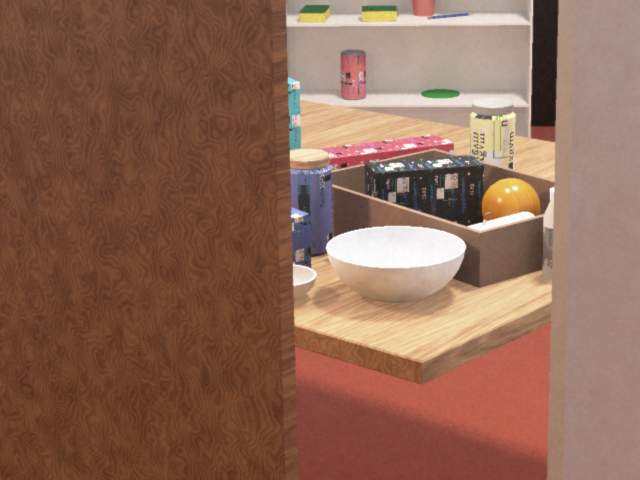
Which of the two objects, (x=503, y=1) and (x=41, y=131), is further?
(x=503, y=1)

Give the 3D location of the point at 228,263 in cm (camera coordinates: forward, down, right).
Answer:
(164.7, 2.4, -9.5)

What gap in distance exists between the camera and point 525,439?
10.132ft

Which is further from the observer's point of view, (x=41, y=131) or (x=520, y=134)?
(x=520, y=134)

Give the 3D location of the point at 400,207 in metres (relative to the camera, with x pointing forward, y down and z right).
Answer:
(2.176, -0.044, 0.110)

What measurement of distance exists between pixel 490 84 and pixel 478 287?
2199mm

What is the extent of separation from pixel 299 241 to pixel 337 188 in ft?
0.569

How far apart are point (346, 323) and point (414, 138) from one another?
67.1 cm

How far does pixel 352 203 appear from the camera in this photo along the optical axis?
2.257m

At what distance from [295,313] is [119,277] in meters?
0.299

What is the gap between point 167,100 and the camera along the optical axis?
1.651m

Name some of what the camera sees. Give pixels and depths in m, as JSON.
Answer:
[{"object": "bowl", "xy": [396, 253], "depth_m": 2.125}]

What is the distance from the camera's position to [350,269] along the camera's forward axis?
1987 mm

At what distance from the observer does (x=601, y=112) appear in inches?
64.68

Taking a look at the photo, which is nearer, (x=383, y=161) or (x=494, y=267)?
(x=494, y=267)

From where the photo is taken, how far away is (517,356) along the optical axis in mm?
3510

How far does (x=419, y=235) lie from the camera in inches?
83.49

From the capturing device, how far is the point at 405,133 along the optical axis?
2919 mm
